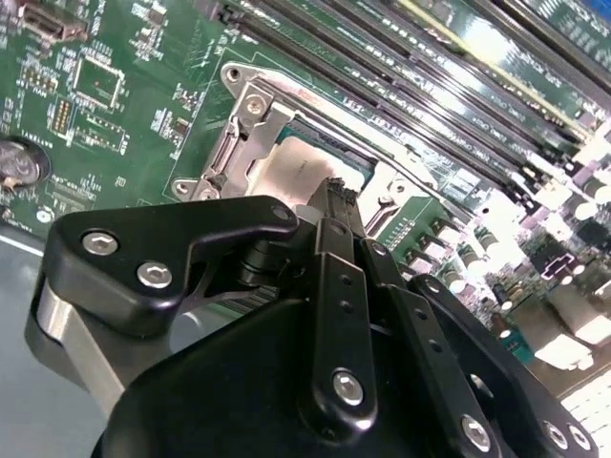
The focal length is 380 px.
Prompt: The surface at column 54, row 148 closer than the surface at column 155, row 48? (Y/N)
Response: N

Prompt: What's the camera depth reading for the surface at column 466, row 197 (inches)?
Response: It's roughly 6.7 inches from the lens.

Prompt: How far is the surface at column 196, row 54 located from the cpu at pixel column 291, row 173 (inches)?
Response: Around 2.3 inches, point to point.

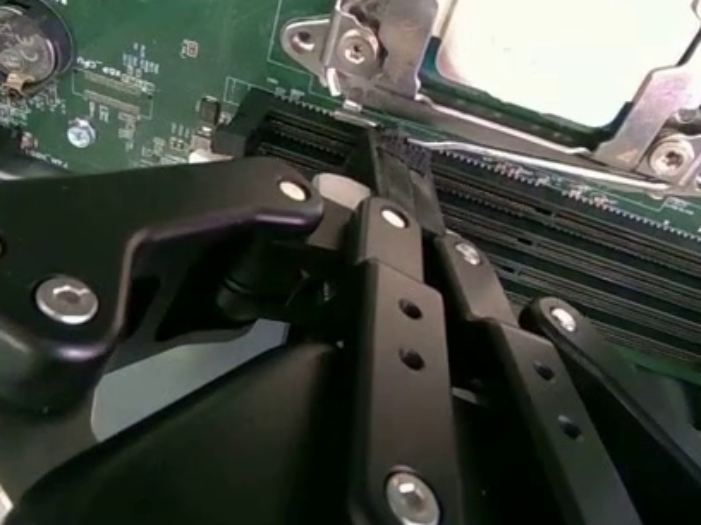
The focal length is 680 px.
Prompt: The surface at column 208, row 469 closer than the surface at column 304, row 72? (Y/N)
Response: Y

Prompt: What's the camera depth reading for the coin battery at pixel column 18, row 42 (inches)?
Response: It's roughly 6.1 inches from the lens.

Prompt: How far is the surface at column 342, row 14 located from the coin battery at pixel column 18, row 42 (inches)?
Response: Around 3.1 inches, point to point.

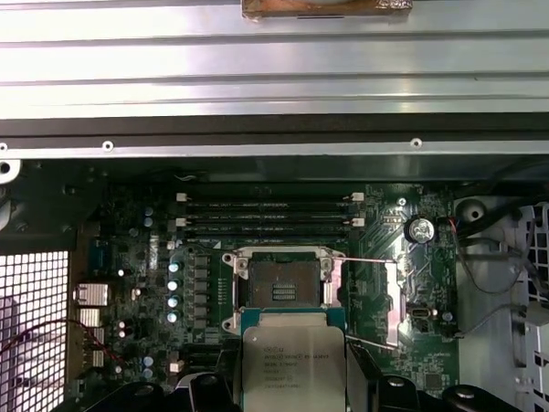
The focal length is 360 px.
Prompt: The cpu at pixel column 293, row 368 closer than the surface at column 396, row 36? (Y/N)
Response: Y

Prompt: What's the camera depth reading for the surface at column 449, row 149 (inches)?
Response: It's roughly 6.2 inches from the lens.

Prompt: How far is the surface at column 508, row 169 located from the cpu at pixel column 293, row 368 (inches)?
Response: Around 7.4 inches, point to point.

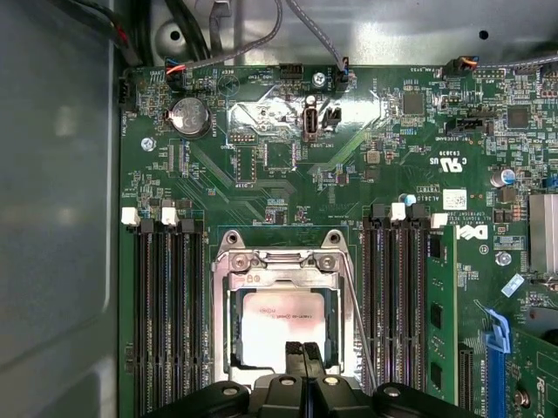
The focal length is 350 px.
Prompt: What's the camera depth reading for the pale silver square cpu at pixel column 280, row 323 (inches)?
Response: It's roughly 7.1 inches from the lens.

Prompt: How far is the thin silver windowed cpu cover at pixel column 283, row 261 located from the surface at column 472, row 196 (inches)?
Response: Around 4.3 inches, point to point.

